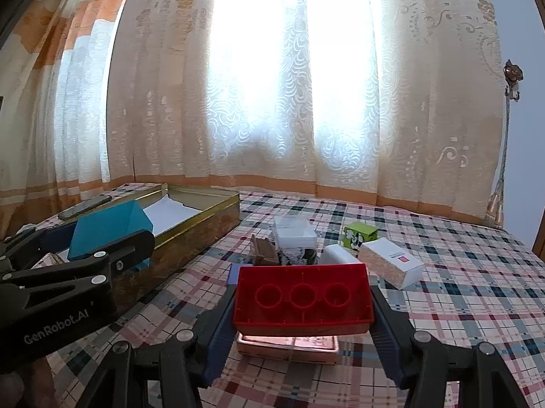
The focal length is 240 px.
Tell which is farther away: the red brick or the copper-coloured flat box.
Probably the copper-coloured flat box.
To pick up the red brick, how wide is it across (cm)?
Best guess: 3.4 cm.
